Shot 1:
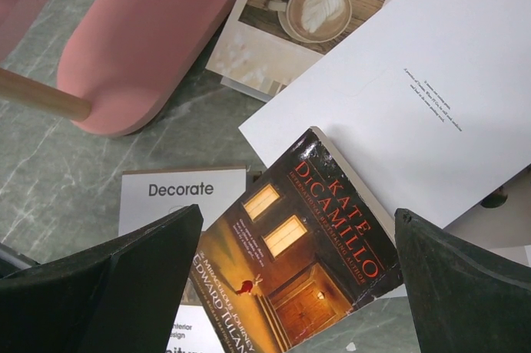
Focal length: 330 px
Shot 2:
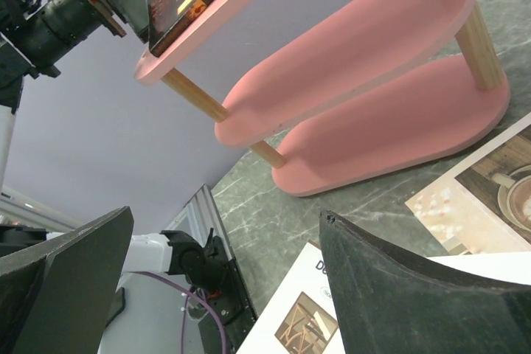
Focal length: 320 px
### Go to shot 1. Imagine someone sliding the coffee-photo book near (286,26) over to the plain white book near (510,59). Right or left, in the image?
Right

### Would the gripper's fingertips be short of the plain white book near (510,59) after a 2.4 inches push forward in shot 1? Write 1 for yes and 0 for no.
1

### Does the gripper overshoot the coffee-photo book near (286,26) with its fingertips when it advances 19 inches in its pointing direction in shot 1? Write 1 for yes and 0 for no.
1

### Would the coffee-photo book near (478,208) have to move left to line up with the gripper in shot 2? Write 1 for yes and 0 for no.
1

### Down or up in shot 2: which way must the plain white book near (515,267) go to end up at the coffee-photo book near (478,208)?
Up

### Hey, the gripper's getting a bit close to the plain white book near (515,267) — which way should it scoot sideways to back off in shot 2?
Left

